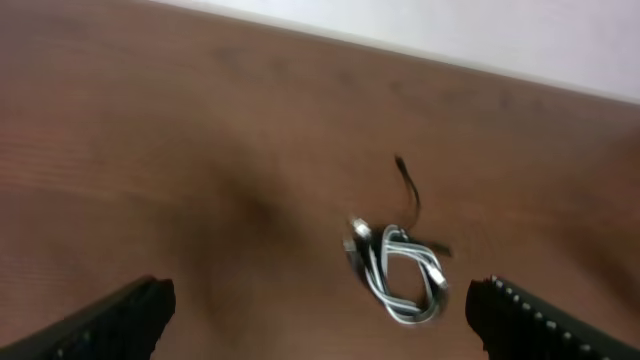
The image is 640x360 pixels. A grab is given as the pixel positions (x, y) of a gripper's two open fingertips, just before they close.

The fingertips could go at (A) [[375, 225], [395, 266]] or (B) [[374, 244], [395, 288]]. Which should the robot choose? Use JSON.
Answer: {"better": "A", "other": "finger_hits_object"}

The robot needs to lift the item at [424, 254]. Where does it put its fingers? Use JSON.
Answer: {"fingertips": [[374, 227], [395, 266]]}

